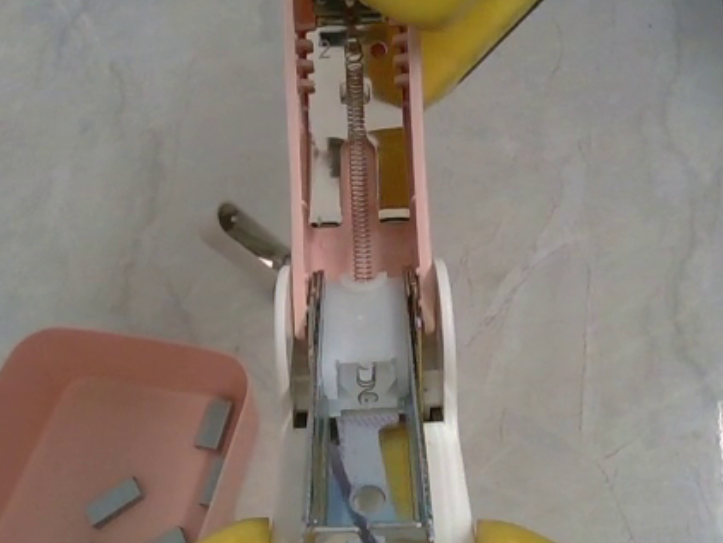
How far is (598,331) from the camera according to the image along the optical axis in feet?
1.16

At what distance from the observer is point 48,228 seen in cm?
44.6

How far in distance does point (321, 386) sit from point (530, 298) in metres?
0.29

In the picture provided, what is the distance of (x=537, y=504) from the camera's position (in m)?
0.30

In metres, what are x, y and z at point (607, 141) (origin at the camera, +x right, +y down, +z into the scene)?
(0.157, -0.083, 0.432)

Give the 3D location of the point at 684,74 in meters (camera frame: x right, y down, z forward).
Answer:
(0.220, -0.134, 0.459)

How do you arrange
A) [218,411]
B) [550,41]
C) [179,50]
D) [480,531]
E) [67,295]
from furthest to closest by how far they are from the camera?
[179,50] > [550,41] > [67,295] > [218,411] > [480,531]

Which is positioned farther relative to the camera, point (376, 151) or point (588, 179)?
point (588, 179)

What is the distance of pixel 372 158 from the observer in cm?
10.7

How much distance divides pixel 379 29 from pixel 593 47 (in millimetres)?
429

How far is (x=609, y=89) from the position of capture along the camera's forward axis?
459 millimetres

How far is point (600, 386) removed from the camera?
1.101ft

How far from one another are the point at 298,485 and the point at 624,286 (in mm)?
320

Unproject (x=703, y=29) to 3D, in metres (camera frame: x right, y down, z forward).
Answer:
(0.244, -0.172, 0.483)

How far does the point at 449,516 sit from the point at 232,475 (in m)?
0.25

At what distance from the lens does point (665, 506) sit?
0.976ft

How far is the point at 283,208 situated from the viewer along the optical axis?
431 mm

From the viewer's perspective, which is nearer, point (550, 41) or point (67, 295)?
point (67, 295)

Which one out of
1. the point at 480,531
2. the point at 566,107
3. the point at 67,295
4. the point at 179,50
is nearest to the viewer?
the point at 480,531

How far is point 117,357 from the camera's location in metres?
0.35

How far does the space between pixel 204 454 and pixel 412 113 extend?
0.28 meters

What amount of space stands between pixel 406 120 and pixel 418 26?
0.047 feet

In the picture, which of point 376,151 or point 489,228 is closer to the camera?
point 376,151
